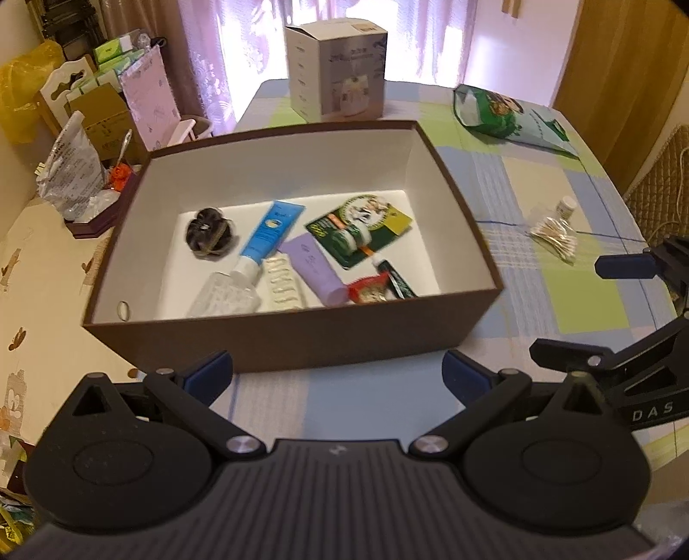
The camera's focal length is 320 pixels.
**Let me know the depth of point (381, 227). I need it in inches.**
16.1 in

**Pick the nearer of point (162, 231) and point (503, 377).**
point (503, 377)

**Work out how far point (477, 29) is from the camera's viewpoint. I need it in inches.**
42.0 in

